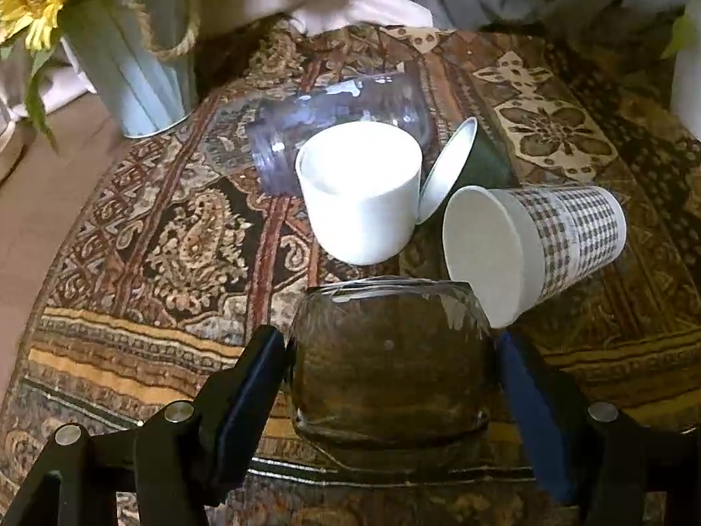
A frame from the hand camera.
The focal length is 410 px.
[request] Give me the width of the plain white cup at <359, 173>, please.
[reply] 63 millimetres.
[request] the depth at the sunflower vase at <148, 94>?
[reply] 328 millimetres.
